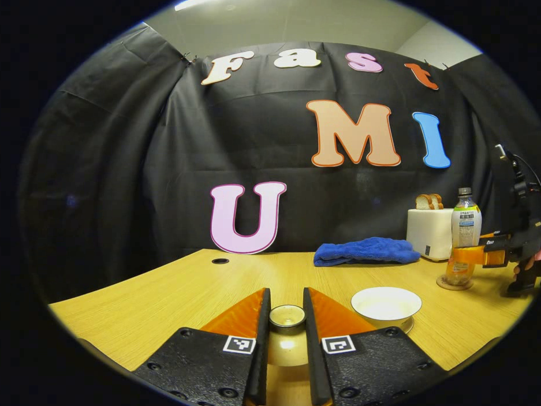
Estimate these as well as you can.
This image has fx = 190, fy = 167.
How far from the camera would you say the spot at pixel (219, 279) is?
Around 367 millimetres.
I need to know which is nearer the camera, the spot at pixel (247, 285) or the teacup lid at (287, 316).
It's the teacup lid at (287, 316).
Check: the spot at pixel (427, 260) nearer than 800 millimetres to camera?
Yes
distance camera the spot at pixel (261, 158)
It's roughly 684 millimetres from the lens.
